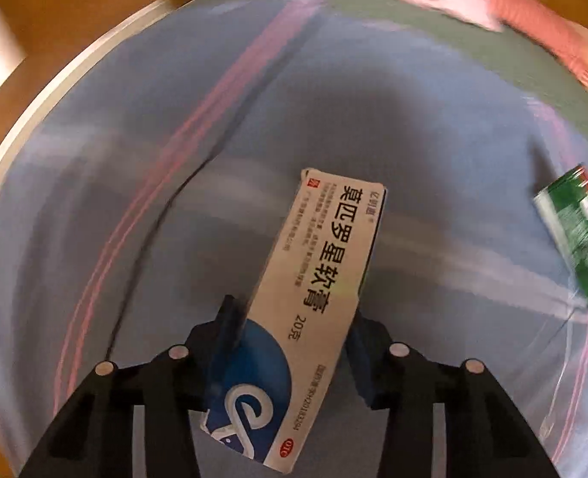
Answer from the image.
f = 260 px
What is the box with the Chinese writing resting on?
It is resting on a blue-grey cloth with pinkish stripes.
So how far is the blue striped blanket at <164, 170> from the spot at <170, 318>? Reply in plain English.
Best guess: 10.8 centimeters.
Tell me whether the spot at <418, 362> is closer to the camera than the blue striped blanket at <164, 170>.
yep
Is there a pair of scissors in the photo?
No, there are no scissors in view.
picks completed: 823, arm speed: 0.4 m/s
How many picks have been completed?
823 picks
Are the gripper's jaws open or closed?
The gripper's jaws are open, with a gap between them.
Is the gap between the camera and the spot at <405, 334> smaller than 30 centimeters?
yep
